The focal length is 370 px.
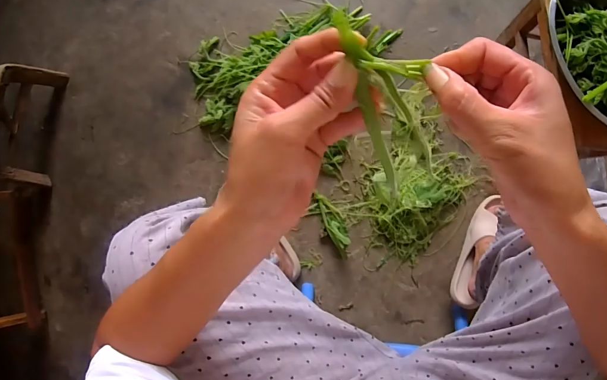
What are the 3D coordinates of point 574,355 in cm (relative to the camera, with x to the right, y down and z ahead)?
(26.3, 16.2, 26.1)

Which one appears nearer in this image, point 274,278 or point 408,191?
point 274,278

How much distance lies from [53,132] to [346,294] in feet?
3.019

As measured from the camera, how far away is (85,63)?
0.873 m

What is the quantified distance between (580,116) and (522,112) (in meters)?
0.416

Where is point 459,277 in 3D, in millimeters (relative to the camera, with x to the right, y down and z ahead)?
(323, 181, 700)

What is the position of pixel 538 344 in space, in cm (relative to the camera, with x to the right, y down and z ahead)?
(23.9, 15.8, 29.6)

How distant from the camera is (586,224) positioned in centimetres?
15.7

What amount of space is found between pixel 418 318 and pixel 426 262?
134mm

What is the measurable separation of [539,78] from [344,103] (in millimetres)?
111

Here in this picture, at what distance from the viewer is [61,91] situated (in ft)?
2.847

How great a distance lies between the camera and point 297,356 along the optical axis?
0.417 meters

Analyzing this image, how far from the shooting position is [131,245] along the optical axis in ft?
1.148

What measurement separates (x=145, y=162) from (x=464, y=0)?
87.1 centimetres

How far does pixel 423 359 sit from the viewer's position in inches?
16.26

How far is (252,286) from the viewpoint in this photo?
0.442 m

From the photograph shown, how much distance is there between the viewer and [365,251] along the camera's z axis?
0.777 metres

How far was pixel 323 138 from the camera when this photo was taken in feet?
0.819

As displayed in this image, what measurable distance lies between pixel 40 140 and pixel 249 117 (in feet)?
3.312
